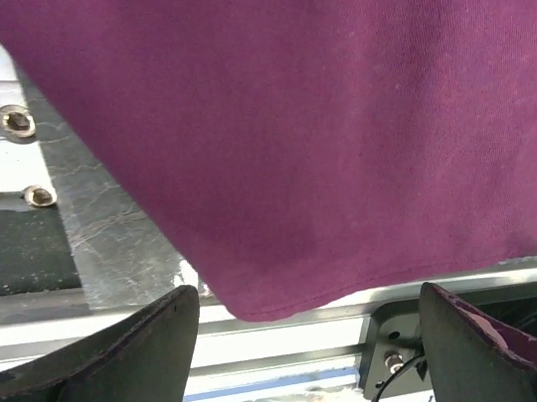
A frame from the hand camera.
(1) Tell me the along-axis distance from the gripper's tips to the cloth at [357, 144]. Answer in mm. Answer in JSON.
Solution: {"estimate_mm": 46}
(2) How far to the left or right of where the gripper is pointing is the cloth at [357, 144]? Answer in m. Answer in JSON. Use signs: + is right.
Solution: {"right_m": 0.018}
